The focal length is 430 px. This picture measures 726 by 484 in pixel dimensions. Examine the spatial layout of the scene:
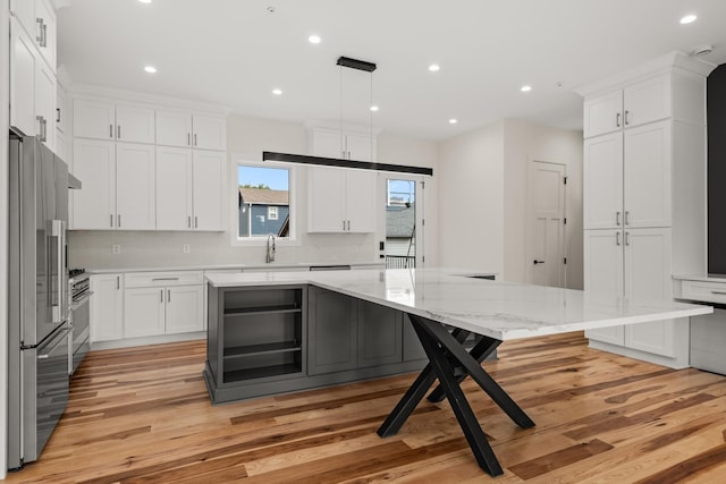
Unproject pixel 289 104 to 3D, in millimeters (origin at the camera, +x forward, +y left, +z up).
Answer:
(5098, 870, 1631)

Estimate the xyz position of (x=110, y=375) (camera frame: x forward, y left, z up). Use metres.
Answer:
(3.54, 2.08, -1.10)

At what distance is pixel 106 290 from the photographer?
4.34 meters

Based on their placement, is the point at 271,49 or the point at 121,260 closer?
the point at 271,49

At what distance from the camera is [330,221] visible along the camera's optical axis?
229 inches

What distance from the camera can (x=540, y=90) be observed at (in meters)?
4.60

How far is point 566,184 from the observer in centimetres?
614

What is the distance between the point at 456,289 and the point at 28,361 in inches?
88.9

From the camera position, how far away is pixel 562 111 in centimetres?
532

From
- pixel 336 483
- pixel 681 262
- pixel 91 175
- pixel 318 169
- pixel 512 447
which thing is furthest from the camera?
pixel 318 169

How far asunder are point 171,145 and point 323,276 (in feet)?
8.89

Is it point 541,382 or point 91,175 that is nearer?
point 541,382

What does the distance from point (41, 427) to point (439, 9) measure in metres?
3.52

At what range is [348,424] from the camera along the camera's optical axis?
2584 mm

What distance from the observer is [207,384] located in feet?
10.7

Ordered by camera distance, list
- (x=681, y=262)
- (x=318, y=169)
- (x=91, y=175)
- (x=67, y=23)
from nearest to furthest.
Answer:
1. (x=67, y=23)
2. (x=681, y=262)
3. (x=91, y=175)
4. (x=318, y=169)

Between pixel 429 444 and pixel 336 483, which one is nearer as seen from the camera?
pixel 336 483

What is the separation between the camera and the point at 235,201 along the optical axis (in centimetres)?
552

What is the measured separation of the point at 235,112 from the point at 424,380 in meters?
4.27

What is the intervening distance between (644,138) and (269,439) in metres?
4.06

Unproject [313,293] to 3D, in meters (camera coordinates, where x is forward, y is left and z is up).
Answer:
(3.18, 0.37, -0.38)

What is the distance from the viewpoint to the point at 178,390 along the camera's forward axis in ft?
10.5

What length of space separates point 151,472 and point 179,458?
16cm
